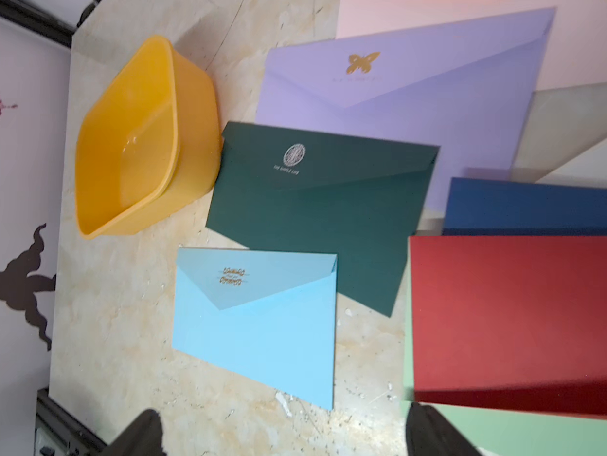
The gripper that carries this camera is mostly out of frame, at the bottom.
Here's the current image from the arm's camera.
- What side-to-side motion aligns the claw with the pale green envelope near (x=580, y=449)?
1. left by 140 mm
2. right by 140 mm
- 2
- Is the pale green envelope near (x=580, y=449) higher or lower than the gripper's aim point in the wrist camera, and by what distance?
1. down by 66 mm
2. up by 66 mm
- 1
- What left-right shift would put the TCP in line with the light blue envelope near (x=253, y=301)?
1. right by 33 mm
2. left by 33 mm
- 2
- Sighting down the gripper, is the dark green envelope near (x=312, y=192) within 35 mm of that line?
1. Yes
2. No
- 1
- Quick check: fingertips to the pale green envelope near (x=580, y=449), along the approach axis, how far?
1. 36 mm
2. 14 mm
3. 22 mm
- 1
- Am I, at my fingertips, closer than 86 mm to the red envelope near (x=587, y=326)?
1. Yes
2. No
- 2
- How far past the fingertips, in the pointing direction, is the dark green envelope near (x=312, y=192)?
1. 410 mm
2. 203 mm
- 2
